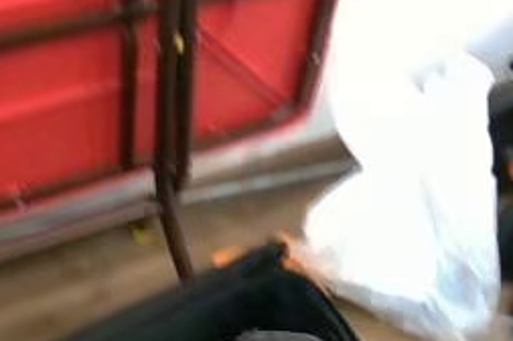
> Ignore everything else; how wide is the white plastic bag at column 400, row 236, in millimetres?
210 mm
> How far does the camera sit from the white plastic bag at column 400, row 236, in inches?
Somewhere near 39.3 in.
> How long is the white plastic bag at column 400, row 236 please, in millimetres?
Approximately 304 mm.
